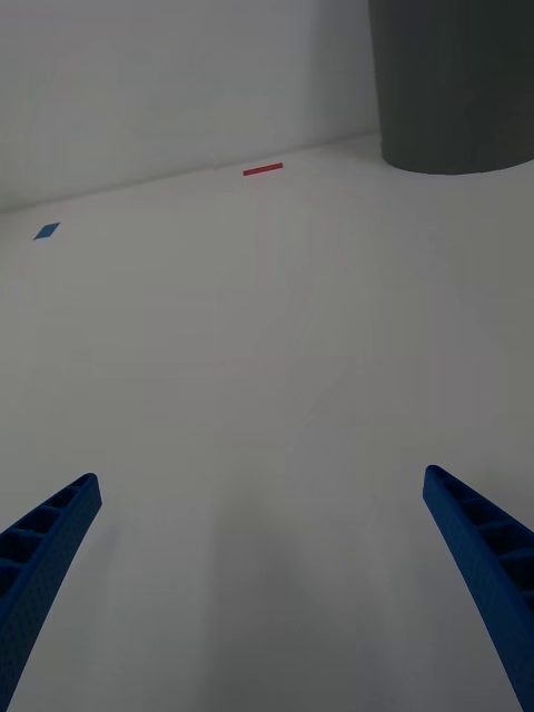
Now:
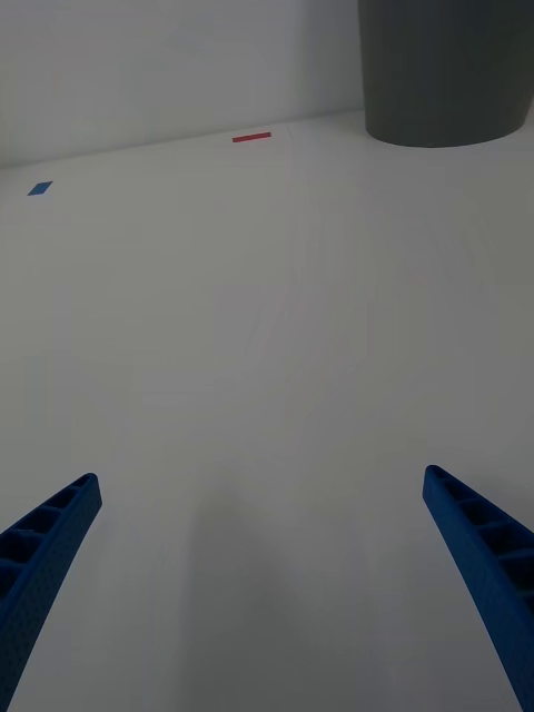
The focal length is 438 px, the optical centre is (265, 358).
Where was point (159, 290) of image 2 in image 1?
[171, 344]
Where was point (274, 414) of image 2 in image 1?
[307, 501]
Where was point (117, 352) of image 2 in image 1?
[125, 419]
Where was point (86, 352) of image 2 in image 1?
[91, 419]
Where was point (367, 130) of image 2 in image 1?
[383, 157]
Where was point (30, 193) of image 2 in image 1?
[37, 235]
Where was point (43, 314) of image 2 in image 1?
[46, 373]
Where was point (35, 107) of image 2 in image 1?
[42, 148]
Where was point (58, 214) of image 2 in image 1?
[64, 257]
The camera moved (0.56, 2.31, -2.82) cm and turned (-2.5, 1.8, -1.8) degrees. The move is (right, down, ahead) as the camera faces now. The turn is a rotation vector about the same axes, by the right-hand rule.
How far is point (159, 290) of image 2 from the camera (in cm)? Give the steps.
Same point in image 1: (171, 344)
Lens distortion: small
With the camera's turn undone = (171, 344) rotated by (2.5, -1.8, 1.8) degrees = (157, 321)
Parallax in y = 321 - 290 = 31 px
Pixels from centre = 321 - 358 = -37 px
Depth = (focal length * move down - pixels from centre * move ahead) / parallax = (438 * 2.31 - (-37) * (-2.82)) / 31 = (1011.78 - 104.34) / 31 = 907.44 / 31 = 29.3 cm
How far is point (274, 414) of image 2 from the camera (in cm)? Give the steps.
Same point in image 1: (307, 501)
Lens distortion: small
With the camera's turn undone = (307, 501) rotated by (2.5, -1.8, 1.8) degrees = (289, 481)
Parallax in y = 481 - 414 = 67 px
Pixels from centre = 481 - 358 = 123 px
Depth = (focal length * move down - pixels from centre * move ahead) / parallax = (438 * 2.31 - 123 * (-2.82)) / 67 = (1011.78 - (-346.86)) / 67 = 1358.64 / 67 = 20.3 cm
